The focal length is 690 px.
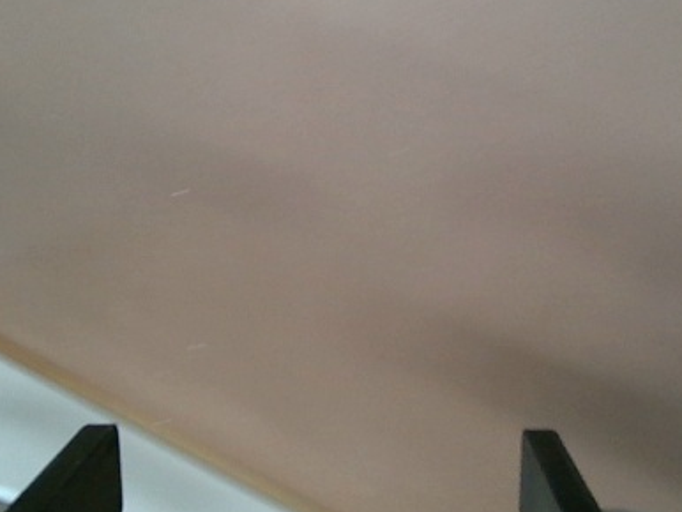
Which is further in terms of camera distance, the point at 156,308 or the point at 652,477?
the point at 156,308

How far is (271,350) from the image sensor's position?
38.8 centimetres

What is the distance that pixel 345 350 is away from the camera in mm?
370

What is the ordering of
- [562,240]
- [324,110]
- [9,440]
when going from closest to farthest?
[562,240], [324,110], [9,440]

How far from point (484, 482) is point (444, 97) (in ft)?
0.656

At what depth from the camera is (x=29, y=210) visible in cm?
42.4

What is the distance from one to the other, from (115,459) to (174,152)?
0.245 meters

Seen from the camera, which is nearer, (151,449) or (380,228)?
(380,228)

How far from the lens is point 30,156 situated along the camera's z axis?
0.412 meters

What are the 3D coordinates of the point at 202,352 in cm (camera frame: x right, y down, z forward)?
(-8.0, 5.5, 40.6)

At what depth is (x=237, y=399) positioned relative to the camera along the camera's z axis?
406 millimetres

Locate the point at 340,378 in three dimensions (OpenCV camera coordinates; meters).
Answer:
(0.000, 0.066, 0.377)

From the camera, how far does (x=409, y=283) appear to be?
13.65 inches

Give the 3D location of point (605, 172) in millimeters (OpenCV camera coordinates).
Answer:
(118, -38, 298)

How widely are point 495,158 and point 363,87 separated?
7.2 centimetres

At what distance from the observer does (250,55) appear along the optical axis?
0.343 m

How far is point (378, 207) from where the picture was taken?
1.117ft

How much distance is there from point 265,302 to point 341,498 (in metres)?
0.120

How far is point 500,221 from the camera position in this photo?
0.321m

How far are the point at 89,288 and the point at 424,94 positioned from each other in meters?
0.239

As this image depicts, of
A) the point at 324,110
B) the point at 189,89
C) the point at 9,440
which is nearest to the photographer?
the point at 324,110

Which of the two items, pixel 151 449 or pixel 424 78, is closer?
pixel 424 78

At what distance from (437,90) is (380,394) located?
0.533 feet
